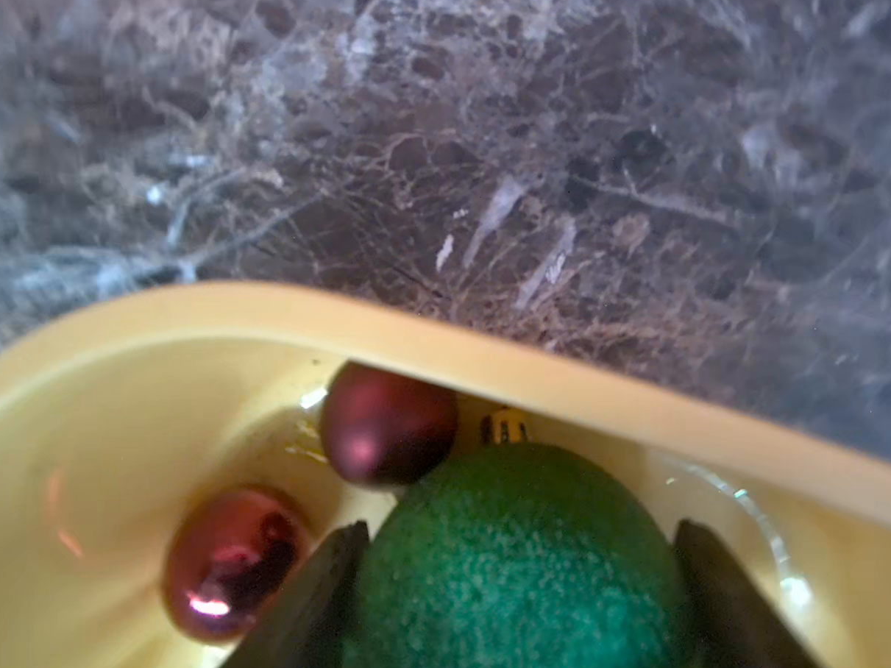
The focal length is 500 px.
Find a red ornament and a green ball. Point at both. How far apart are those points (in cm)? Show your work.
Red ornament: at (243, 540), depth ≈ 9.9 cm
Green ball: at (518, 595), depth ≈ 6.2 cm
Gap across the image ≈ 5.6 cm
Depth gap = 9.9 - 6.2 = 3.7 cm
Straight-line distance = √(gap across the image² + depth gap²) = √(5.6² + 3.7²) = 6.7 cm
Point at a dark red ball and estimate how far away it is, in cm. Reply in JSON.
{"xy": [385, 414], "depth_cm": 9.6}
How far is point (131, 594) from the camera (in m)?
0.097
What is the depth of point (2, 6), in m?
0.125
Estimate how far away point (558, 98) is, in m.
0.121
